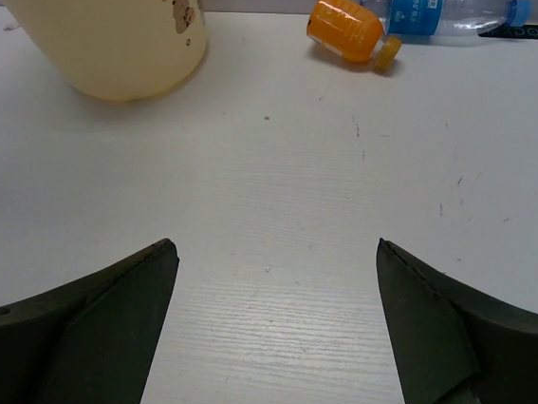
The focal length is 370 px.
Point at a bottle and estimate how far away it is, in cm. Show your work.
Pixel: (346, 28)
Opposite edges: (314, 9), (394, 57)
Size in pixels = sqrt((394 - 314)^2 + (57 - 9)^2) = 93 px
Real size: about 11.6 cm
Depth = focal length * real size / size in pixels = 370 * 11.6 / 93 = 46.2 cm
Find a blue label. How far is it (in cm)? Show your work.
Pixel: (417, 2)
Opposite edges: (391, 7), (440, 9)
Size in pixels = sqrt((440 - 391)^2 + (9 - 7)^2) = 49 px
Real size: about 6.3 cm
Depth = focal length * real size / size in pixels = 370 * 6.3 / 49 = 47.6 cm
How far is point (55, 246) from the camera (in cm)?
38.2
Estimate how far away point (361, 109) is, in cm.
45.8
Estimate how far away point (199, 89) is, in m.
0.491
